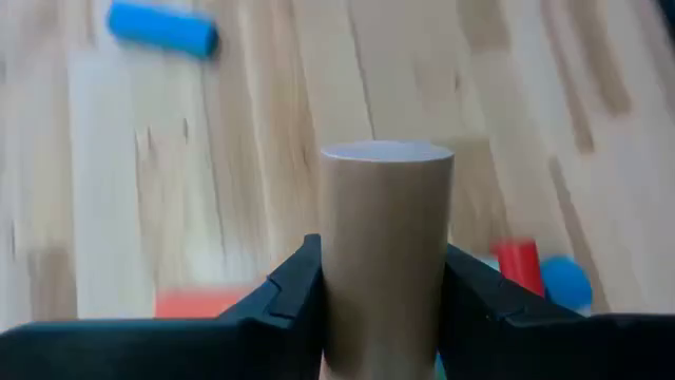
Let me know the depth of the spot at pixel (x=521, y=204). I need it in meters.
0.256 m

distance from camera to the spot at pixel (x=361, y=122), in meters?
0.261 m

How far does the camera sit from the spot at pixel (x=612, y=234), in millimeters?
256 mm

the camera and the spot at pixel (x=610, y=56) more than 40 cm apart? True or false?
false

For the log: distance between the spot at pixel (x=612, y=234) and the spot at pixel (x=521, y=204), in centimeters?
7.3 cm

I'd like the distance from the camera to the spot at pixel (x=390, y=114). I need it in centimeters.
26.4 cm

